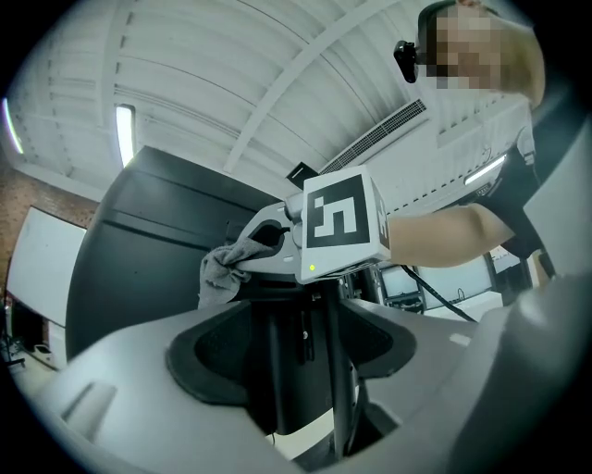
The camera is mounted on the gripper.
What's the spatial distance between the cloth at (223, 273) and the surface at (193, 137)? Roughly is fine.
6 ft
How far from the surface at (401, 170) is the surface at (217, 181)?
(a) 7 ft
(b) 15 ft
(a)
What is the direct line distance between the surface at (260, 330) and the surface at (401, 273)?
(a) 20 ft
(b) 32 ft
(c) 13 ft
(c)
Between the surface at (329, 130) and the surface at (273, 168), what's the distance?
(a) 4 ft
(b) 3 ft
(b)
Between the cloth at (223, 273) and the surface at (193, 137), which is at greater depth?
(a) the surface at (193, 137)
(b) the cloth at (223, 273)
(a)
